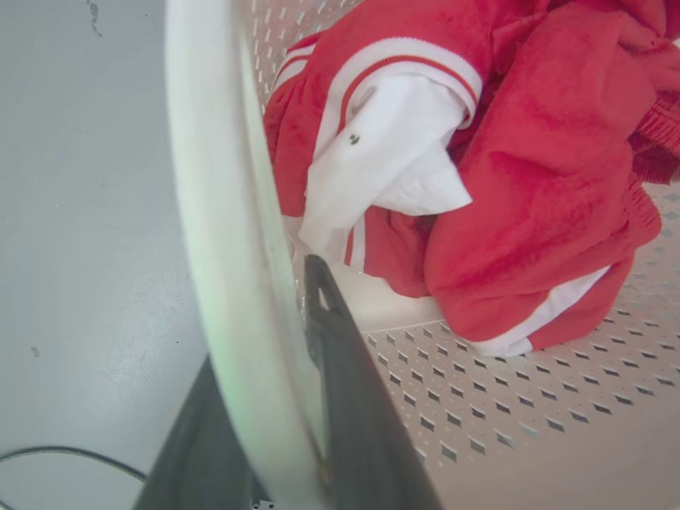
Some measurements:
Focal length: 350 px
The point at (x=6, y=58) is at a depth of 0.35 m.
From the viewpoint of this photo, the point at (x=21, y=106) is 0.36 m away.
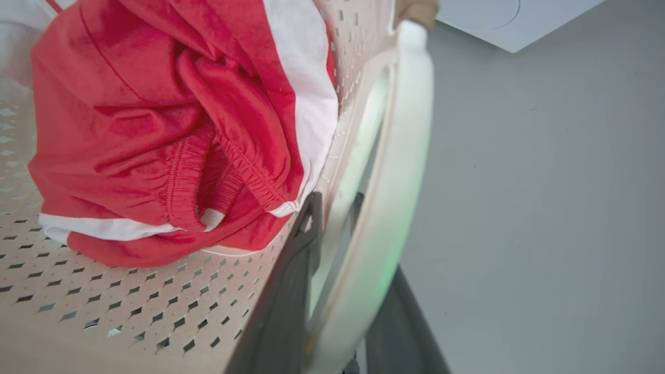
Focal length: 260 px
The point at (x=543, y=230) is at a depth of 0.40 m.
